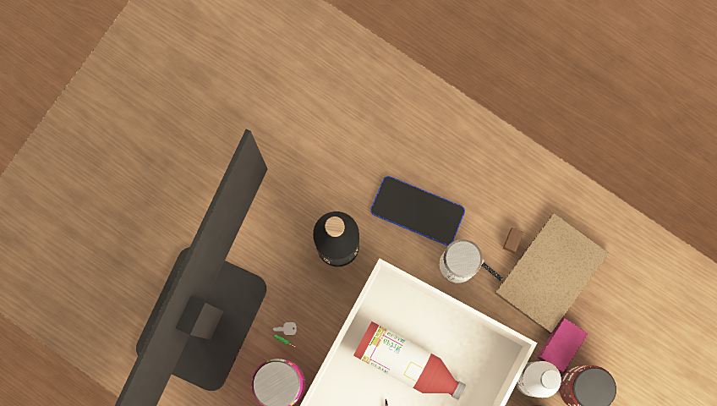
the jar near [278, 383] depth estimate = 210 centimetres
the box near [551, 273] distance to camera = 224 centimetres
the bottle near [539, 380] camera distance = 204 centimetres
the phone near [418, 211] depth (from camera) = 228 centimetres
depth at pixel [385, 212] = 228 centimetres
pixel [336, 236] observed depth = 199 centimetres
